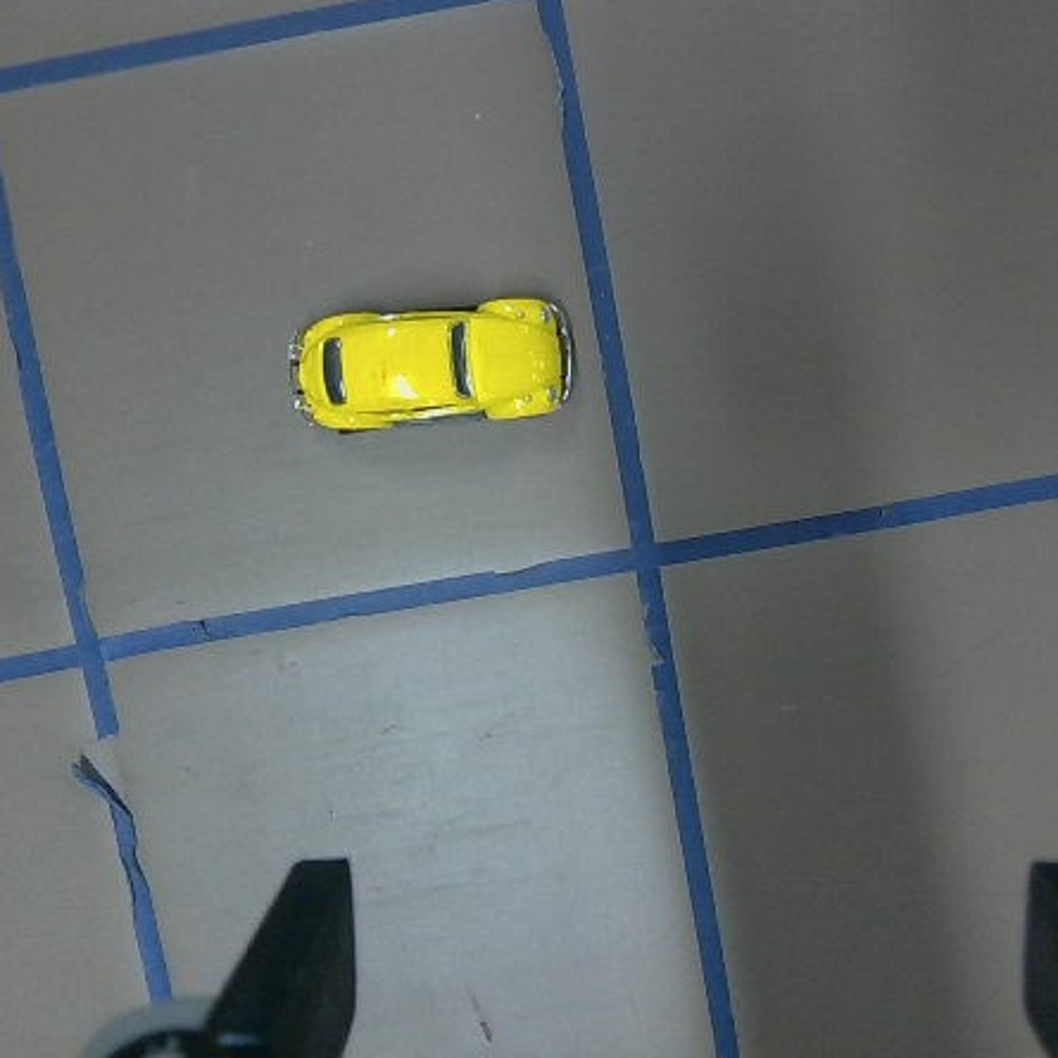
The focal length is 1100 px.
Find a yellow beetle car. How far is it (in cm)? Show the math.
Pixel: (364, 369)
Edge pixels: (290, 378), (572, 352)
Span in pixels = √((572 - 290)² + (378 - 352)²) = 283 px
Physical span ≈ 11.4 cm
Distance = focal length × physical span / span in pixels = 1100 × 11.4 / 283 = 44.3 cm
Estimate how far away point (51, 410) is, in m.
0.462
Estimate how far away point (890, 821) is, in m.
0.472
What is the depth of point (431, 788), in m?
0.474
